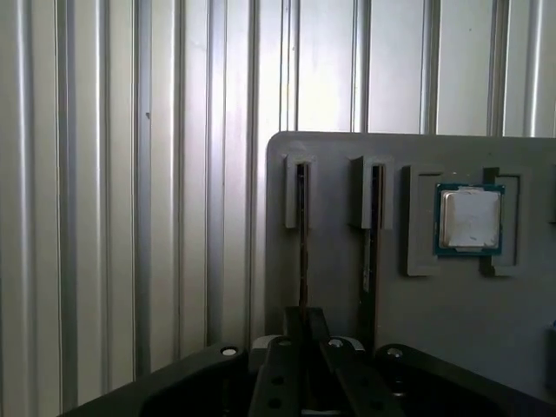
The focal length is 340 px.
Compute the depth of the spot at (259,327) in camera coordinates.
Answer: ~7.4 inches
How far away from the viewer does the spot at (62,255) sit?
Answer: ~7.2 inches
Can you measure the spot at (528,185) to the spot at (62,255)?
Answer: ~9.8 inches
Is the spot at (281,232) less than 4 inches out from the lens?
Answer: No
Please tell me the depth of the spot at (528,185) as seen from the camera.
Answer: ~7.0 inches
